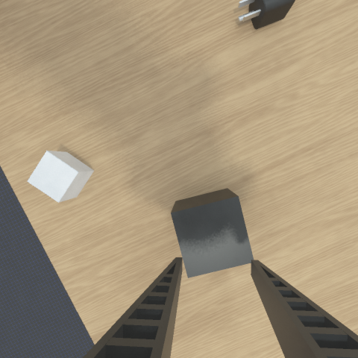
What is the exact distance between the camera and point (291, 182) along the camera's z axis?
23.4 cm

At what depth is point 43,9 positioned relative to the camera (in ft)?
0.773

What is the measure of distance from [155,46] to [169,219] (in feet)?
0.590

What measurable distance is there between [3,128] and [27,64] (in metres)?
0.072

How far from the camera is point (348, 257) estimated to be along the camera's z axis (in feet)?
0.774

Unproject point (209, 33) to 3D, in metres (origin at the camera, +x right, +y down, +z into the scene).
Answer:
(0.032, -0.147, 0.228)

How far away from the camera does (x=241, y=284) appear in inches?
9.64

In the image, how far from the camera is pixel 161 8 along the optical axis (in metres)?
0.229

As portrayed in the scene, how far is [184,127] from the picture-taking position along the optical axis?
236mm

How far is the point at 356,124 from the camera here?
22.5 cm

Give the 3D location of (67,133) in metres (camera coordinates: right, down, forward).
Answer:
(-0.117, -0.048, 0.244)

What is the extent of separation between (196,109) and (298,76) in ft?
0.359

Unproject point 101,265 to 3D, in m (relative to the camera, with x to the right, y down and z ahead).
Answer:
(-0.084, 0.096, 0.252)

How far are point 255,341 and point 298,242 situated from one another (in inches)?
4.78

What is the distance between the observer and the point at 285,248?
0.785ft

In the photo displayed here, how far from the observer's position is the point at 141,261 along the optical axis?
0.249 m
